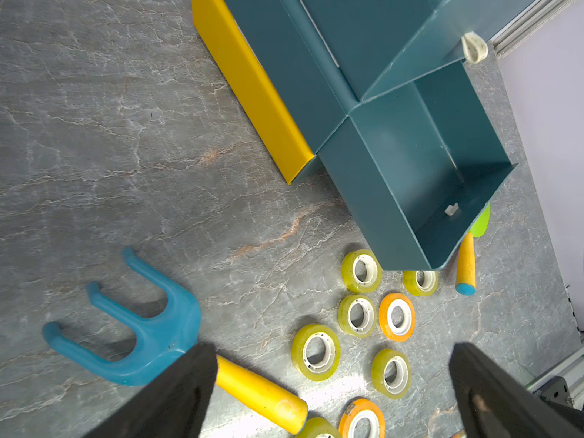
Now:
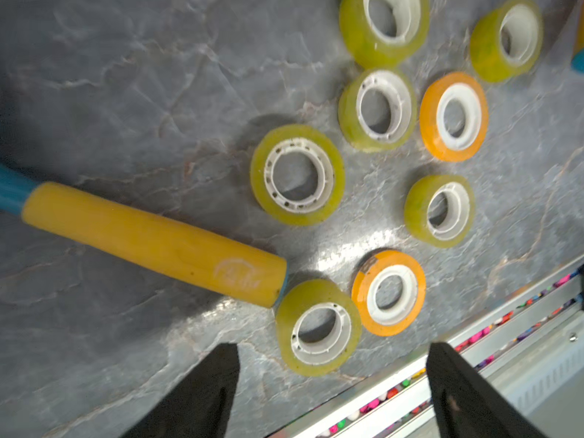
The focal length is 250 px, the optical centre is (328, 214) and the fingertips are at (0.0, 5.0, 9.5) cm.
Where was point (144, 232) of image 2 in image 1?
[247, 382]
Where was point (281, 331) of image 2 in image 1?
out of view
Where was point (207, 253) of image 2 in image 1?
[273, 395]
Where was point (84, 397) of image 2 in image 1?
out of view
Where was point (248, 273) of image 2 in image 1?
[290, 409]
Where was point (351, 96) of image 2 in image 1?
[345, 309]
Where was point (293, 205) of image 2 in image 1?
[313, 367]
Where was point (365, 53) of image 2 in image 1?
[352, 287]
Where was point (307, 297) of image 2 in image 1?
[314, 429]
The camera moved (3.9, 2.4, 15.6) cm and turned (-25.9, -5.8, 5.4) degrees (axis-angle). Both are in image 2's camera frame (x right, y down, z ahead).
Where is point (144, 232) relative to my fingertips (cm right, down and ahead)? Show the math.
Match in image 1: (247, 382)
Lens distortion: small
With the camera's turn undone = (247, 382) rotated by (25.9, 5.8, -5.4) degrees = (294, 252)
Disparity in x = 294 - 144 = 150 px
Pixels from centre = 294 - 328 = -34 px
Depth = (focal length · move right - pixels from centre · move ahead) / disparity = (250 · 3.9 - (-34) · 15.6) / 150 = (975 - (-530.4)) / 150 = 1505.4 / 150 = 10.0 cm
Right of the camera = (x - centre x) · depth / focal length = (144 - 328) · 10.0 / 250 = -7.4 cm
Down from the camera = (y - centre y) · depth / focal length = (232 - 214) · 10.0 / 250 = 0.7 cm
Offset = (right, down, depth) - fingertips = (-7.4, 0.7, 10.0) - (0.0, 5.0, 9.5) = (-7.4, -4.3, 0.5) cm
Is that point where the fingertips would close? no
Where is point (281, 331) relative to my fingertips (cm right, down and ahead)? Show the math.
Match in image 1: out of view, so can't triangulate
Estimated depth ≈ 14.1 cm
Right of the camera ≈ -2.7 cm
Down from the camera ≈ 6.2 cm
Offset = (right, down, depth) - fingertips = (-2.7, 6.2, 14.1) - (0.0, 5.0, 9.5) = (-2.7, 1.2, 4.6) cm
Is that point where the fingertips would close? no
